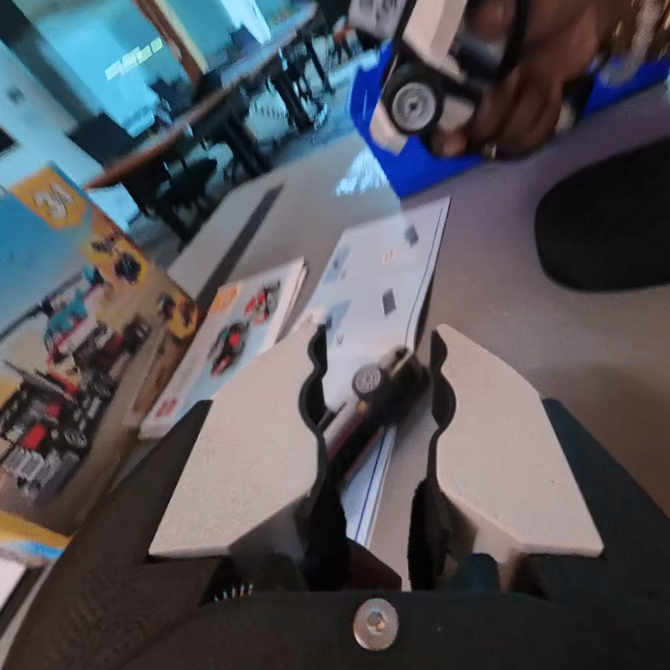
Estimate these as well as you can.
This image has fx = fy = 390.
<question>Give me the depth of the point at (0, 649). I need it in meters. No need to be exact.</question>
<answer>Approx. 0.28 m</answer>
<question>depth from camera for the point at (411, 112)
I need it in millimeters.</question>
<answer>Approx. 140 mm</answer>
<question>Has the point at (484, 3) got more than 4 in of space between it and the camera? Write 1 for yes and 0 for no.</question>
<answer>1</answer>
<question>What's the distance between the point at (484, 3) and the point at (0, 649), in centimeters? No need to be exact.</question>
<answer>Approx. 46 cm</answer>
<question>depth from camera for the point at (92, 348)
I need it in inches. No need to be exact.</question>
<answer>Approx. 14 in</answer>
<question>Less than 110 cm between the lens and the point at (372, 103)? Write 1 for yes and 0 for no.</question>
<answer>1</answer>
